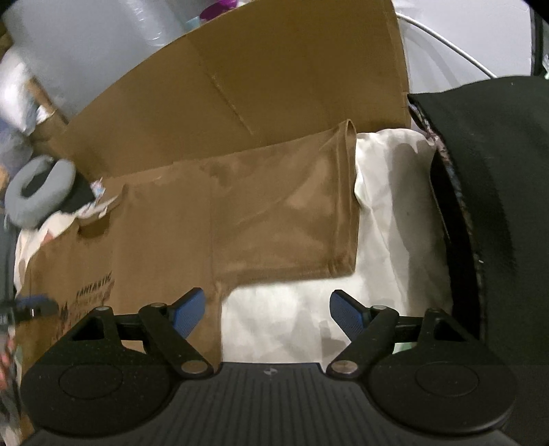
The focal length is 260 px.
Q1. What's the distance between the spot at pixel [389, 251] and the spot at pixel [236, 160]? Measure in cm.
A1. 22.4 centimetres

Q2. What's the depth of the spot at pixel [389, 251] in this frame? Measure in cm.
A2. 18.2 centimetres

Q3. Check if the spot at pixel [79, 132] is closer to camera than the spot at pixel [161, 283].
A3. no

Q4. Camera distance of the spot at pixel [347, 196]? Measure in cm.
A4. 22.0 centimetres

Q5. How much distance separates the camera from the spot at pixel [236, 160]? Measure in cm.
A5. 31.9 centimetres

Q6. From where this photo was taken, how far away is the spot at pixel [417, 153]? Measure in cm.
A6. 21.2 centimetres

